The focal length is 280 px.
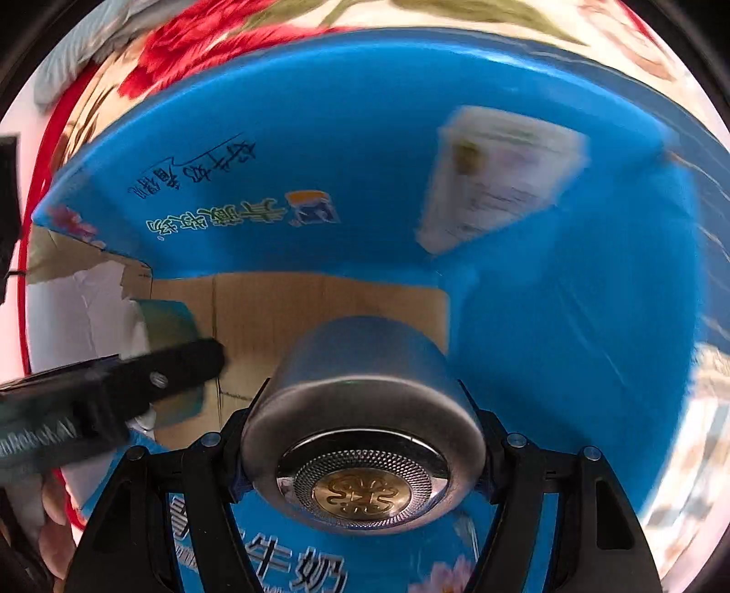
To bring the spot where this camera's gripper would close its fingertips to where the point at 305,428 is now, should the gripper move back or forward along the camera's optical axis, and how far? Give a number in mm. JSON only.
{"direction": "back", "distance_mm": 71}

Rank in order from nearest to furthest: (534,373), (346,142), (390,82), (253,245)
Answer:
(390,82)
(346,142)
(534,373)
(253,245)

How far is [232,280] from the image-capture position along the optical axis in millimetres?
149

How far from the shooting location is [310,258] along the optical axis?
13.3cm

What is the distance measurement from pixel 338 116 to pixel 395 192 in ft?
0.111

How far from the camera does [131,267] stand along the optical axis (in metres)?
0.145

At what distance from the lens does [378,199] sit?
0.092 metres

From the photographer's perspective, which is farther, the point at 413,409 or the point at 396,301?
the point at 396,301

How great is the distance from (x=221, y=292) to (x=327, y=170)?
10.5cm

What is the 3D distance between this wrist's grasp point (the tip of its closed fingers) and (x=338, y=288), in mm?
50

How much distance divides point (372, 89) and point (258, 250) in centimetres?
9.6

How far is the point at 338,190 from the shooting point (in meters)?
0.089

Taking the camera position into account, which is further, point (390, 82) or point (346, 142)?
point (346, 142)

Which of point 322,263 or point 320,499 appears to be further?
point 322,263

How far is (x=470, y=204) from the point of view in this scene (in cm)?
8.7

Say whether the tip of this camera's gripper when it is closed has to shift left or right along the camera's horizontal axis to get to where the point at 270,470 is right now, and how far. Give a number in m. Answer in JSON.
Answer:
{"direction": "left", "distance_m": 0.025}

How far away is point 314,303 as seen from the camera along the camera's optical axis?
140 millimetres

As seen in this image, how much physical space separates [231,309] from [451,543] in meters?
0.188

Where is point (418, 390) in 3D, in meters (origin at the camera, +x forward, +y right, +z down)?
(0.057, 0.012, 0.017)

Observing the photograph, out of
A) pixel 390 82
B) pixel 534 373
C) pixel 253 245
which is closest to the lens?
pixel 390 82

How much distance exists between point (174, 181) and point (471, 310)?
0.461ft

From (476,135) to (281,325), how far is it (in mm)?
124

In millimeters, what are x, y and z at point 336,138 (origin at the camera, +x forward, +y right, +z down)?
(68, -7, -48)

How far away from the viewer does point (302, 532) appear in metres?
0.133

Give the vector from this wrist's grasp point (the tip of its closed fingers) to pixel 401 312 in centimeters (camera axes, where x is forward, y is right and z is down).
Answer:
(0.3, 1.7, -3.5)

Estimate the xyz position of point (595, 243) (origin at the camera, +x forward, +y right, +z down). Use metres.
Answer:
(0.068, 0.077, -0.022)

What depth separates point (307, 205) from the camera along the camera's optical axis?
98 millimetres
